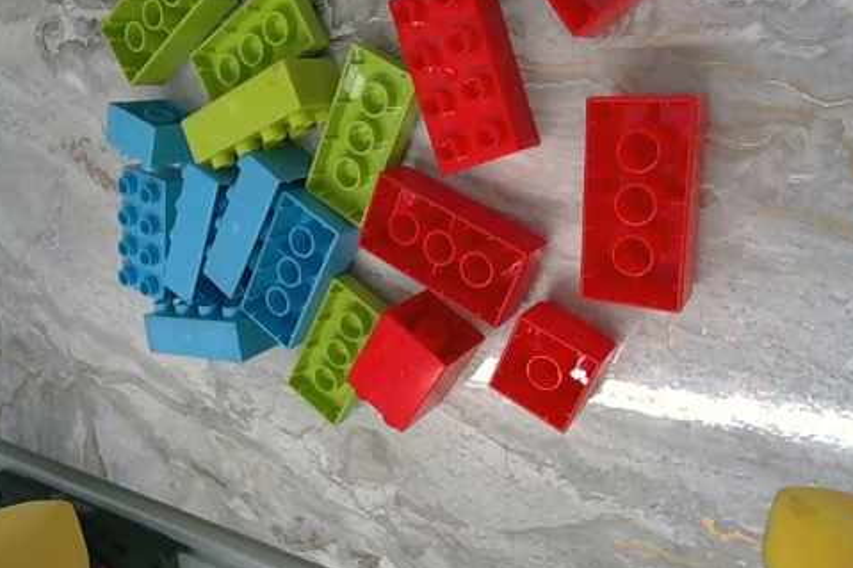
The way the blue brick @ [310, 244] must go, vertically in the frame, to land at the red studded plastic brick @ [447, 18] is up.
Relative to the blue brick @ [310, 244], the gripper is on the right.
In image terms, the vertical direction the blue lego @ [143, 129] must move to reach the red studded plastic brick @ [447, 18] is up.
The correct sideways move for the gripper to line up with the blue lego @ [143, 129] is to the left.
The horizontal direction the red studded plastic brick @ [447, 18] must move in the image to reach the blue brick @ [310, 244] is left.
